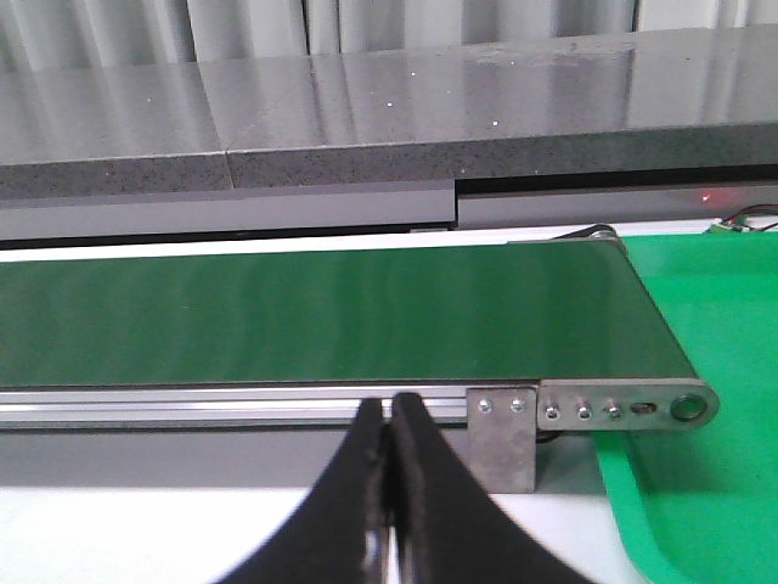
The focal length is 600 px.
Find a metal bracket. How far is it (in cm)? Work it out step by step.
Location: (503, 432)
Opposite edges: (468, 440), (535, 440)
Size in pixels = 535 - 468 = 67 px
True size ≈ 3.3 cm
Depth = focal length · true size / size in pixels = 600 · 3.3 / 67 = 29.6 cm
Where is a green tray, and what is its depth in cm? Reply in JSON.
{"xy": [693, 487], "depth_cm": 30.7}
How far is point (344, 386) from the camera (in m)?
0.298
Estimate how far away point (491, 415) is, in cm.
29.3
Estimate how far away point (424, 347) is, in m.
0.320
